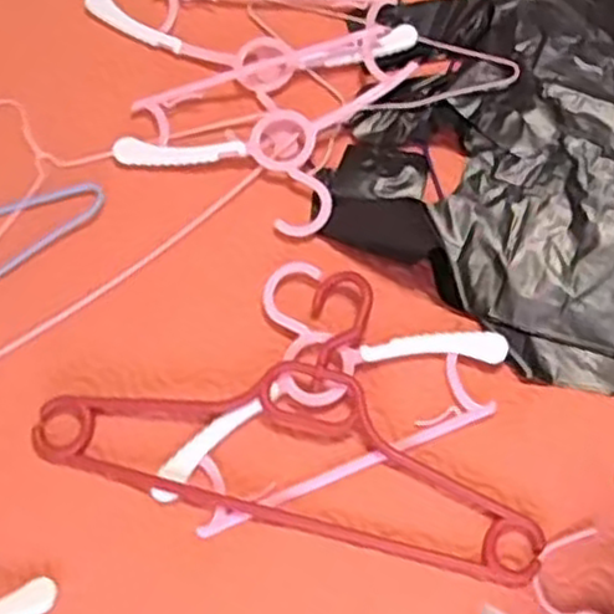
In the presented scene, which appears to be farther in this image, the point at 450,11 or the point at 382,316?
the point at 450,11

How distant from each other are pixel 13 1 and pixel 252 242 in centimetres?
37.3

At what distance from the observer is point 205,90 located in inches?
31.34

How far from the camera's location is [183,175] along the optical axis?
771mm

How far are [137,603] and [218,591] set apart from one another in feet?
0.182

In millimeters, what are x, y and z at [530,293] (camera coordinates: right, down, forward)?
(188, -10, 696)

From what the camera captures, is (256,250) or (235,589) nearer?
(235,589)

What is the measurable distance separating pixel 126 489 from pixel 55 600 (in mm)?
81

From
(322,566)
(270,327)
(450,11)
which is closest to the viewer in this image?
(322,566)

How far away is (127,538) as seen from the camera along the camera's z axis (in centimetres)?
68.5

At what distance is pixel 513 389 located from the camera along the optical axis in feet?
2.216

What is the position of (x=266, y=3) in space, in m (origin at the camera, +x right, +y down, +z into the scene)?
(-0.042, -0.307, 0.836)

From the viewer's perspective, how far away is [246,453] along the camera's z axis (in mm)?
697

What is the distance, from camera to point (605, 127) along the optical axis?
0.737 m

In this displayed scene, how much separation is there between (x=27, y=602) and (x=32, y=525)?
0.052m

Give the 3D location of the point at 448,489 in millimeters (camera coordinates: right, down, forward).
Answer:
(110, 135, 659)

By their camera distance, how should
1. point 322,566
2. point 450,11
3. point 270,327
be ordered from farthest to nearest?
point 450,11, point 270,327, point 322,566

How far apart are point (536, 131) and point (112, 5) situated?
0.438 meters

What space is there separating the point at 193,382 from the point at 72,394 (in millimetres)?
89

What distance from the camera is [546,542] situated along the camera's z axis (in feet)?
2.107

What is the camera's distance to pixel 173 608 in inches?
26.33

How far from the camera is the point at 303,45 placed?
2.714 feet

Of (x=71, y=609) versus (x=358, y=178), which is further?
(x=358, y=178)
